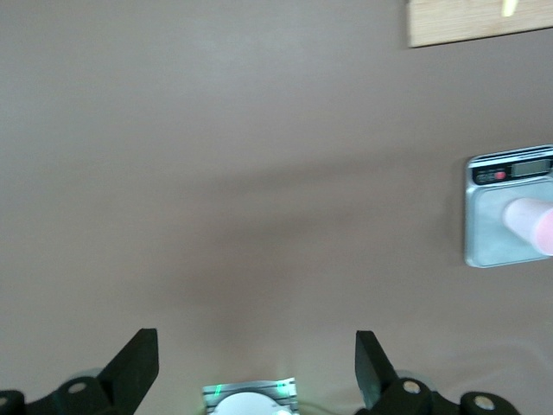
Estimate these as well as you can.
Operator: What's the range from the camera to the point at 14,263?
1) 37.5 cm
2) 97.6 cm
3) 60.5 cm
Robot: 3
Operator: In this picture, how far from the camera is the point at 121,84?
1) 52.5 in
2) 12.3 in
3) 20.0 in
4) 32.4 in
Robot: 3
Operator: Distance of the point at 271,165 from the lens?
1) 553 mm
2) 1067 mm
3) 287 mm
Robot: 1
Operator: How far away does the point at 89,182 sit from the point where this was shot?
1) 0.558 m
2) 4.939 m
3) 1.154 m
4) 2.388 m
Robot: 1
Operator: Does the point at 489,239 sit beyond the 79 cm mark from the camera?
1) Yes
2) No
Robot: 2
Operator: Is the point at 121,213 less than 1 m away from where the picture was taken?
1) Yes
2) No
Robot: 1
